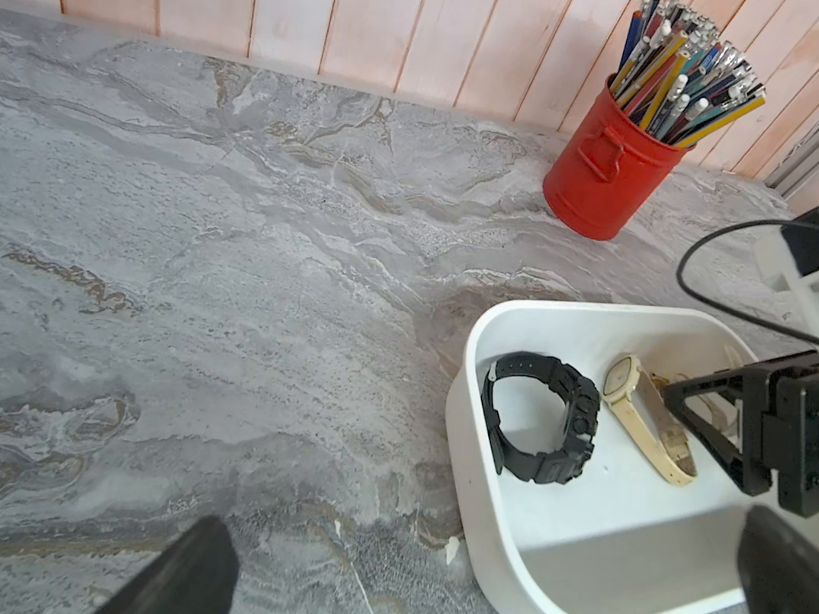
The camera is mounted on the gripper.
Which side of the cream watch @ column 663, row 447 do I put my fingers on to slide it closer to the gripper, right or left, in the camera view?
right
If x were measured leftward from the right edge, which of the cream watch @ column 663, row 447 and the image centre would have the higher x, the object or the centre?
the centre
